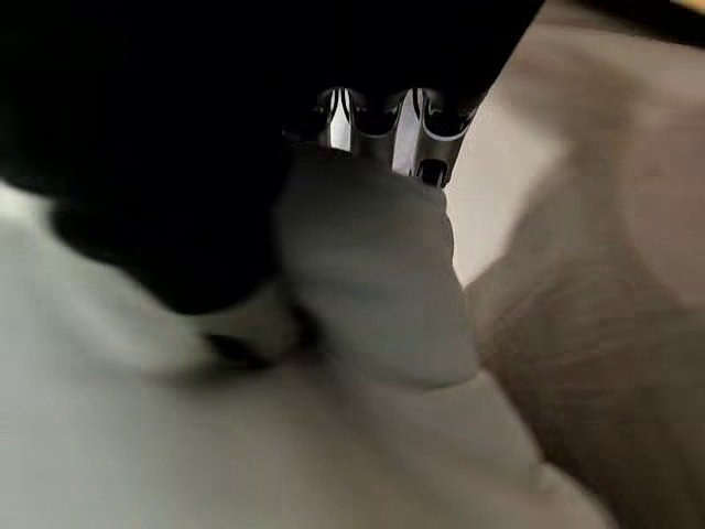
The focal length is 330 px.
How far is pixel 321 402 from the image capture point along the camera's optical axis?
7.2 cm

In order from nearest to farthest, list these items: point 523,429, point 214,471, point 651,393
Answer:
point 214,471 → point 523,429 → point 651,393

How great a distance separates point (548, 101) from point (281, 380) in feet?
0.647

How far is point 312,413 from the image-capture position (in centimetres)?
6.9

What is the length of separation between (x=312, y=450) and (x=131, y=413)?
0.036m

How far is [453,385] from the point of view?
0.079 metres

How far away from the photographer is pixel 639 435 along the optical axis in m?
0.120

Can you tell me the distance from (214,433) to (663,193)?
19.6 centimetres

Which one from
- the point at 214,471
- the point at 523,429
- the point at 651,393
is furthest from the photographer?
the point at 651,393

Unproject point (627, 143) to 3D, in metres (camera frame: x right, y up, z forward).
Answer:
(0.137, 0.065, 0.159)

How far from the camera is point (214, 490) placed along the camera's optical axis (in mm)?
59

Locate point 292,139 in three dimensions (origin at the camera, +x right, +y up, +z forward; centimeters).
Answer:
(-1.1, 3.0, 7.1)

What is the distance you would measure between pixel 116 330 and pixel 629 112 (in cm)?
23.2

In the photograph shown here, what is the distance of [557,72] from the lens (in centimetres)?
18.0

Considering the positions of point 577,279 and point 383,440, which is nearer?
point 383,440

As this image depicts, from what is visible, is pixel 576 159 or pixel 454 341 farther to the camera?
pixel 576 159

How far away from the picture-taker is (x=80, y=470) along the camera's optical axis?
0.060 metres

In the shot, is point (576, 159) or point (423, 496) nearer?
point (423, 496)

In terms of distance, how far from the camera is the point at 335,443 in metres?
0.067

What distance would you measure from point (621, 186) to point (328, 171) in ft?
0.512

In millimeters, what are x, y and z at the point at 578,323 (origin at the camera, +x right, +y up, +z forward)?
(102, -20, 144)

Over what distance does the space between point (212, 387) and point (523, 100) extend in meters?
0.205

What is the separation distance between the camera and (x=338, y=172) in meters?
0.072
